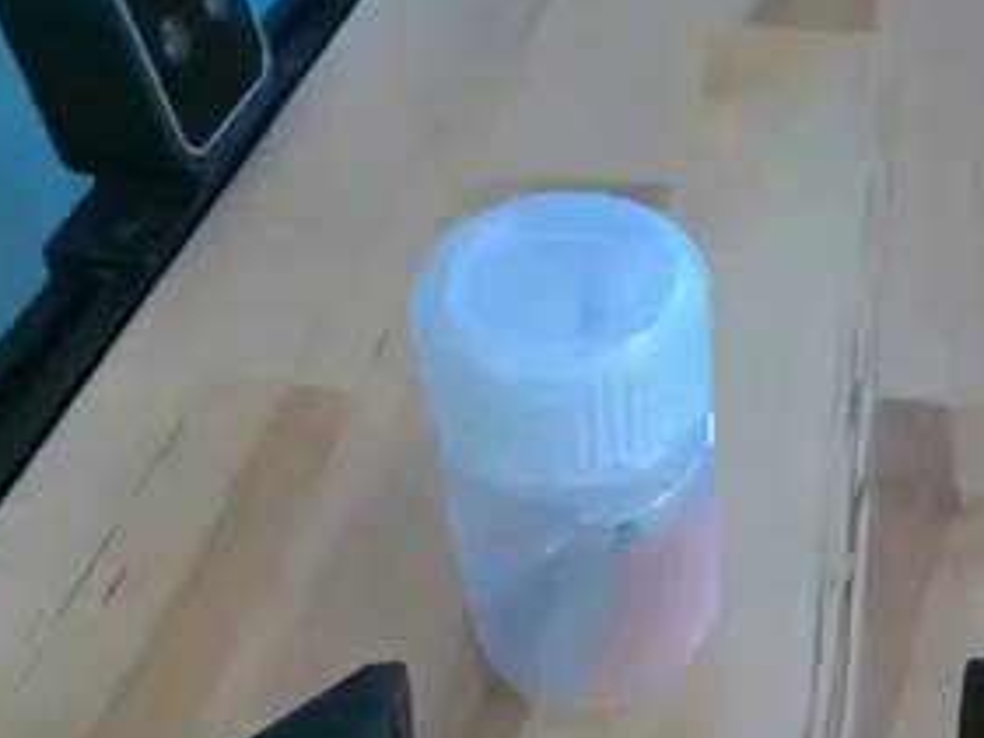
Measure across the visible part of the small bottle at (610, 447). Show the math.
Actual span ≈ 3.1 cm
Endpoints: (440, 454), (713, 443)
Span in the image = √((713 - 440)² + (454 - 443)²) = 273 px
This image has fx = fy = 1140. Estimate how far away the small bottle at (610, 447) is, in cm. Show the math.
Distance = focal length · actual span / span in the image = 1140 · 3.1 / 273 = 12.9 cm
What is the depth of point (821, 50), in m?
0.269
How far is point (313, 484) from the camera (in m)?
0.185
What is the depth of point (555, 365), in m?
0.114
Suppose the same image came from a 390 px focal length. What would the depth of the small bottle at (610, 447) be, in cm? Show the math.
Distance = focal length · actual span / span in the image = 390 · 3.1 / 273 = 4.4 cm
